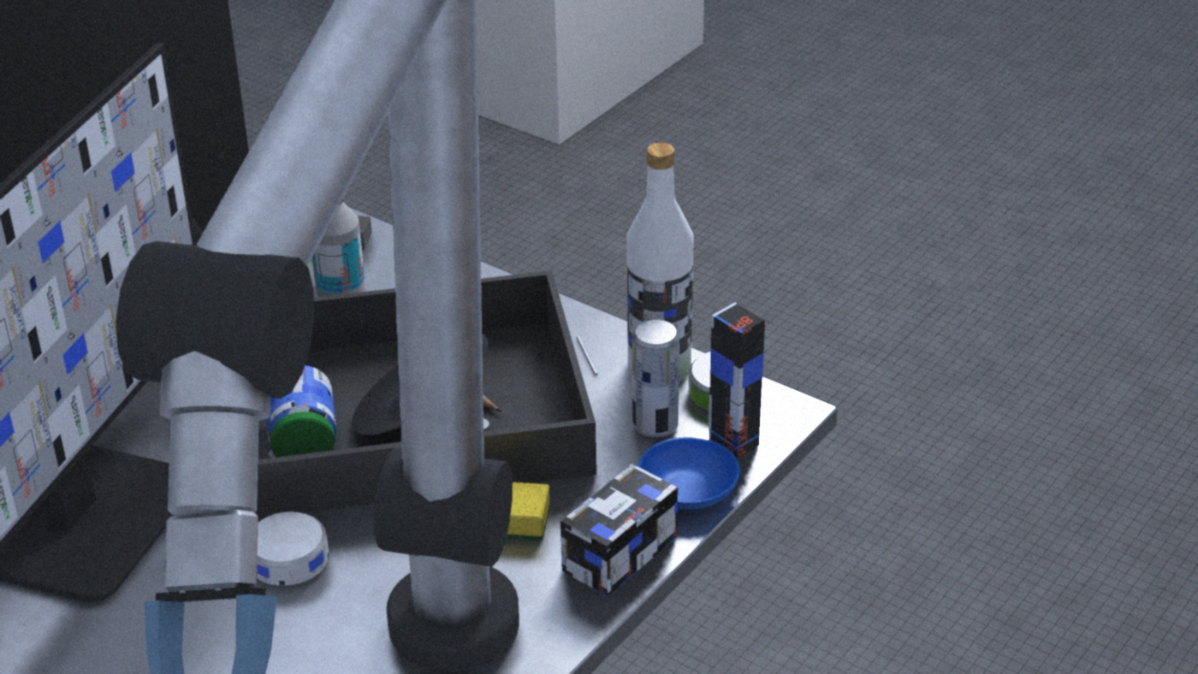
Operator: Any idea how far the spot at pixel (578, 450) is from the bottle seen at (340, 257)?
Robot: 45 centimeters
Operator: I'd like the distance from the camera to the spot at pixel (59, 80).
Robot: 240 centimeters
Operator: the spot at pixel (495, 465) or the spot at pixel (578, 450) nearer to camera
Robot: the spot at pixel (495, 465)
Operator: Please report the distance between the lens and the box seen at (736, 379).
Robot: 214 centimeters
Operator: Would you say the bottle seen at (340, 257) sits under 490 centimeters away from the camera? (Y/N)
Robot: Y
Operator: Work out whether the can seen at (655, 378) or the spot at pixel (957, 523) is the more distant one.
Robot: the spot at pixel (957, 523)
Operator: distance the can seen at (655, 378) and the spot at pixel (495, 465)
Robot: 35 centimeters
Operator: Camera-to-jar seen at (303, 417) range?
Robot: 215 centimeters
